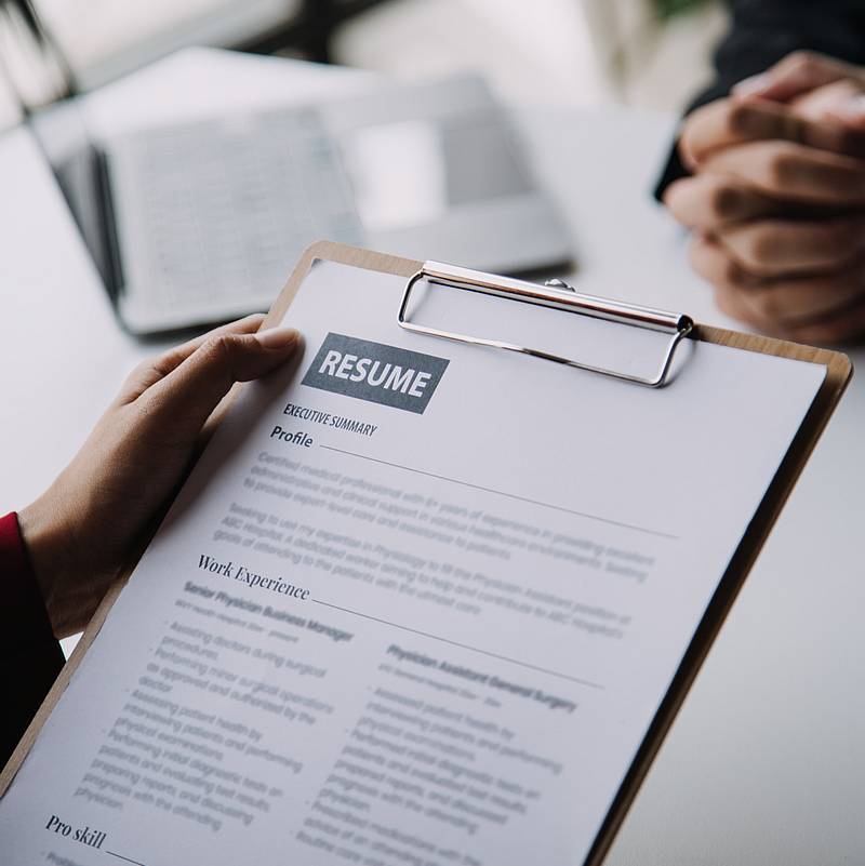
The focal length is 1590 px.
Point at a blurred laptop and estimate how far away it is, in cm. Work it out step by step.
Location: (303, 194)
Endpoints: (82, 228), (528, 168)
Span in the image = sqrt((528 - 82)^2 + (228 - 168)^2) = 450 px
True span ≈ 24.2 cm
Depth = focal length * true span / span in the image = 1590 * 24.2 / 450 = 85.5 cm
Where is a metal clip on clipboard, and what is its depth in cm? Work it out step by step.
Location: (550, 301)
Endpoints: (406, 285), (680, 342)
Span in the image = sqrt((680 - 406)^2 + (342 - 285)^2) = 280 px
True span ≈ 9.6 cm
Depth = focal length * true span / span in the image = 1590 * 9.6 / 280 = 54.5 cm
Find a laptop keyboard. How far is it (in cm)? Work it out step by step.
Location: (227, 205)
Endpoints: (119, 234), (346, 175)
Span in the image = sqrt((346 - 119)^2 + (234 - 175)^2) = 235 px
True span ≈ 12.6 cm
Depth = focal length * true span / span in the image = 1590 * 12.6 / 235 = 85.3 cm
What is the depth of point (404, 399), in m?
0.547
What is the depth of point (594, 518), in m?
0.509
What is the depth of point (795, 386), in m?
0.512
